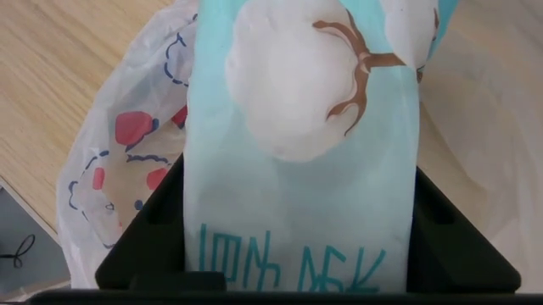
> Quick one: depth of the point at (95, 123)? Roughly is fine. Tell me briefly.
In camera coordinates, the point at (95, 123) has a depth of 0.17 metres.
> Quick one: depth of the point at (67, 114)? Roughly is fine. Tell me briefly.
In camera coordinates, the point at (67, 114) has a depth of 0.23 metres.
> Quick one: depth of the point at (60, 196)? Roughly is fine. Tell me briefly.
In camera coordinates, the point at (60, 196) has a depth of 0.15 metres.
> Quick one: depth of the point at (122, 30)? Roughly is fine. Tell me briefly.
In camera coordinates, the point at (122, 30) has a depth of 0.24 metres.
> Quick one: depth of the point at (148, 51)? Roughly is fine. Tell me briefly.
In camera coordinates, the point at (148, 51) has a depth of 0.19 metres.
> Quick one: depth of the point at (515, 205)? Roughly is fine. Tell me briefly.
In camera coordinates, the point at (515, 205) has a depth of 0.18 metres.
